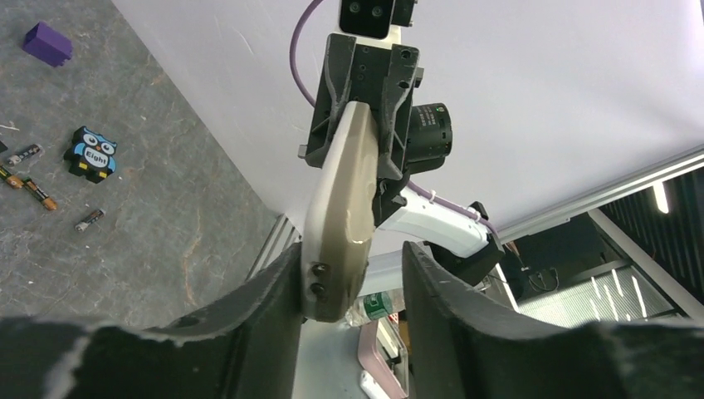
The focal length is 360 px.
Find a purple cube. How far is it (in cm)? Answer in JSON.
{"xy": [47, 45], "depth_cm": 47.0}
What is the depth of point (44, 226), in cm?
40.0
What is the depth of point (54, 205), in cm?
41.5
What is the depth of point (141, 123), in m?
0.60
